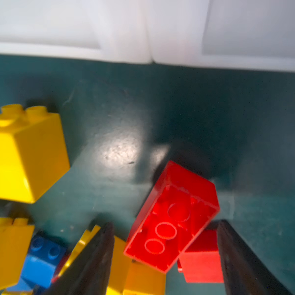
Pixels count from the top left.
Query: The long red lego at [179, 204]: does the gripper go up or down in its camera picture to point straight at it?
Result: Up.
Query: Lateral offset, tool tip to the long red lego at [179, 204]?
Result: 1.2 cm to the right.
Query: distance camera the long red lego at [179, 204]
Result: 9.3 cm.
